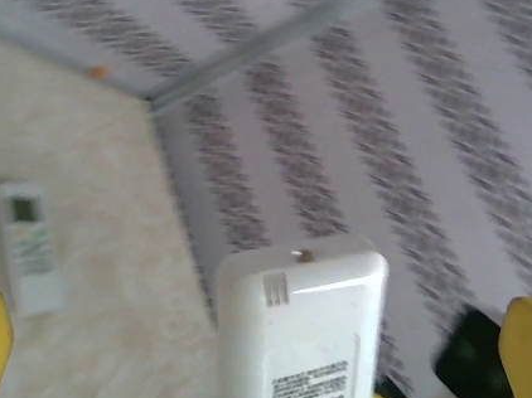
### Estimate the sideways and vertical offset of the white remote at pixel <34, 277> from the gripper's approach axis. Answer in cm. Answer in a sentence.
To line the gripper up with the white remote at pixel <34, 277> in its own frame, it should move 21.1 cm left and 25.7 cm down.

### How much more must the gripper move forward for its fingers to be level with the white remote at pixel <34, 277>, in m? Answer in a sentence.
Ignoring sideways offset, the white remote at pixel <34, 277> is ahead of the fingertips along the approach axis by 0.296 m.

